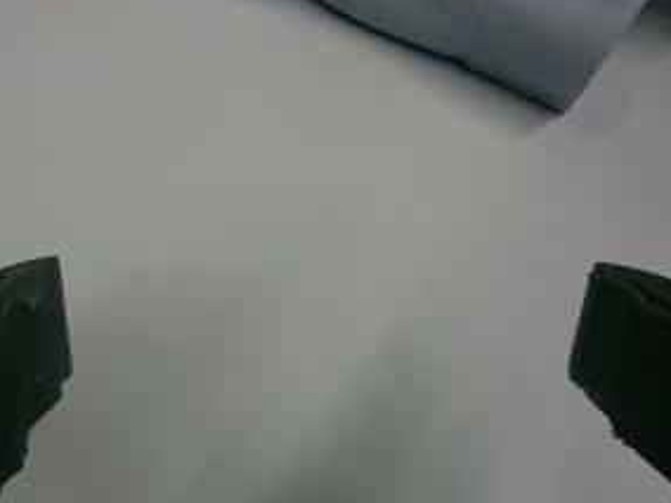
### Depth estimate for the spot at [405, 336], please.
174 millimeters

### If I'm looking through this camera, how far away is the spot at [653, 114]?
283 millimeters

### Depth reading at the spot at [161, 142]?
204 millimeters

